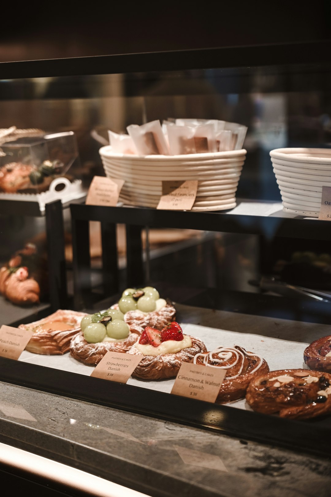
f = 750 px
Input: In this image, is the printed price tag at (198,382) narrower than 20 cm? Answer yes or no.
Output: Yes.
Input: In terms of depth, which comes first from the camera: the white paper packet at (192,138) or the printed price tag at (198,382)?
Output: The printed price tag.
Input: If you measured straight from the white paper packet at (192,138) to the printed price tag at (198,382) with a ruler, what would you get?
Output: 41.9 cm.
